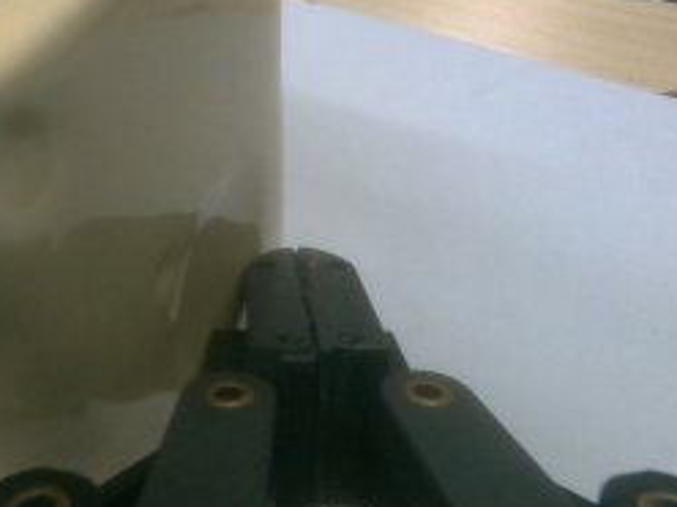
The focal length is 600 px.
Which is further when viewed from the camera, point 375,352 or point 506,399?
point 506,399

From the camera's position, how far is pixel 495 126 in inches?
8.04

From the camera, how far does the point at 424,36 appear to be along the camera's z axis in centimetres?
23.2

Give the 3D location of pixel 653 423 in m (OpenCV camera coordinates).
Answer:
(0.070, 0.039, 0.147)

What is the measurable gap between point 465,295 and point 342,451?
91 mm

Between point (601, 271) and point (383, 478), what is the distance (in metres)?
0.12

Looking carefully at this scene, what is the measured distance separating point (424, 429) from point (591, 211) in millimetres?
138

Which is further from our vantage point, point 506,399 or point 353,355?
point 506,399

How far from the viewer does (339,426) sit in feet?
0.26

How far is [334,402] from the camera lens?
0.08m

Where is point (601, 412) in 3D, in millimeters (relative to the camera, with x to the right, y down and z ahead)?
(60, 37, 147)

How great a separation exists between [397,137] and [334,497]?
13.9 cm

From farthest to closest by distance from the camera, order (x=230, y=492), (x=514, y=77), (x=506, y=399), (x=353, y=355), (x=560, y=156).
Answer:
(x=514, y=77) > (x=560, y=156) > (x=506, y=399) > (x=353, y=355) > (x=230, y=492)

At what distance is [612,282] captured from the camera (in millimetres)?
171

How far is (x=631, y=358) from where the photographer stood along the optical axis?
0.515ft

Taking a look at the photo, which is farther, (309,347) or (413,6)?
(413,6)

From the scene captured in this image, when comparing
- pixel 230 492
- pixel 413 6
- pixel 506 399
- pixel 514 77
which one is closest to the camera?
pixel 230 492

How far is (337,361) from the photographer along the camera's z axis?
0.08 metres

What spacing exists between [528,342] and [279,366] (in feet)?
0.32

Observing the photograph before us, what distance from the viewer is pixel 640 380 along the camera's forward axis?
0.504 feet

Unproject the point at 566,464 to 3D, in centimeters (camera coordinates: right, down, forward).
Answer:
(4.9, 4.6, 13.9)

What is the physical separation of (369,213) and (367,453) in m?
0.11

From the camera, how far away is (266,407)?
0.07 metres
